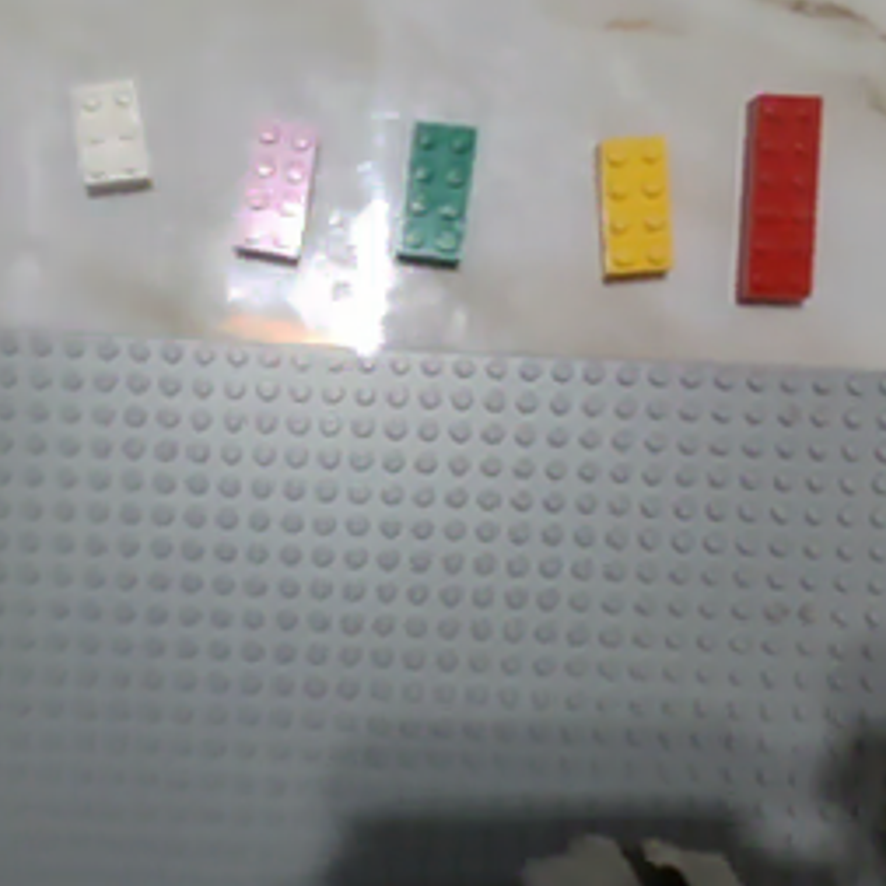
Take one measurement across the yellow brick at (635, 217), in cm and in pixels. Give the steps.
Actual size ≈ 3.3 cm
Edges: (631, 137), (639, 273)
Size in pixels = sqrt((639 - 631)^2 + (273 - 137)^2) = 136 px
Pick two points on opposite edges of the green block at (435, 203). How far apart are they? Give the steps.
Actual size ≈ 3.3 cm
Edges: (428, 259), (446, 124)
Size in pixels = sqrt((446 - 428)^2 + (259 - 124)^2) = 136 px
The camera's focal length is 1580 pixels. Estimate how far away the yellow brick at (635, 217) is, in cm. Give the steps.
Distance from the camera = focal length * actual size / size in pixels = 1580 * 3.3 / 136 = 38.3 cm
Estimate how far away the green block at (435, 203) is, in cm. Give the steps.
Distance from the camera = focal length * actual size / size in pixels = 1580 * 3.3 / 136 = 38.3 cm
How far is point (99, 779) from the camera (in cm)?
38.5
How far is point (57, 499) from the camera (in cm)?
38.7
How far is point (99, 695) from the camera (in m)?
0.385
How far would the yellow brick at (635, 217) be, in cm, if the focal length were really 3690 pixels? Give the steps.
Distance from the camera = focal length * actual size / size in pixels = 3690 * 3.3 / 136 = 89.5 cm
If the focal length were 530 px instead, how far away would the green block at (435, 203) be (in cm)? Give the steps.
Distance from the camera = focal length * actual size / size in pixels = 530 * 3.3 / 136 = 12.9 cm
